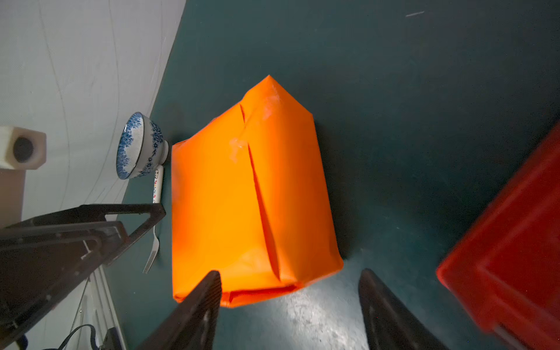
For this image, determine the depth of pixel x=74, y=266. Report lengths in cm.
12.2 centimetres
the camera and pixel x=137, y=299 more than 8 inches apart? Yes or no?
Yes
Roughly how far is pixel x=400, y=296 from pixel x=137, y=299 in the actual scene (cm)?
45.0 centimetres
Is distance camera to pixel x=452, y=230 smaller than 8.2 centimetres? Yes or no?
No
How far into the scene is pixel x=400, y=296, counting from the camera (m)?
0.143 metres
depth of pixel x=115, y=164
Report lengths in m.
0.483 metres
